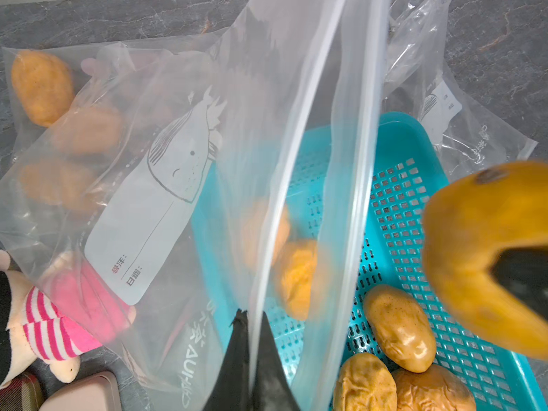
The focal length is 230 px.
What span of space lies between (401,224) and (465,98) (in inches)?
10.82

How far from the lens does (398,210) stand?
308 mm

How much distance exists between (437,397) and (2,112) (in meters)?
0.632

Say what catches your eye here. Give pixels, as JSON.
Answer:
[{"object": "clear zipper bag", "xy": [142, 169]}]

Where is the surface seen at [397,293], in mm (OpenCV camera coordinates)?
(146, 97, 301)

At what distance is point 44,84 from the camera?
0.260 meters

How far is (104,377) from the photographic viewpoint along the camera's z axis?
259 millimetres

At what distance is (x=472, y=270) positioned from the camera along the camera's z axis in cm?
10.7

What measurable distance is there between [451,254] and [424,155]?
0.189 meters

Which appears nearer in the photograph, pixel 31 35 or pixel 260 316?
pixel 260 316

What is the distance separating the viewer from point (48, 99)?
263mm

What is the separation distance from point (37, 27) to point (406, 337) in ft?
2.129

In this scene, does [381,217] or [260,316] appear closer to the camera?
[260,316]

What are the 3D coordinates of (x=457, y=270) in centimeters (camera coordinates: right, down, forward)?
(7.9, 2.6, 11.2)

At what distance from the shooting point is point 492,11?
47.1 cm

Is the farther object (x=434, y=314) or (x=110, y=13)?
(x=110, y=13)

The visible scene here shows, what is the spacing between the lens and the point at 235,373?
68 mm

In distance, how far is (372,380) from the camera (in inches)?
10.56
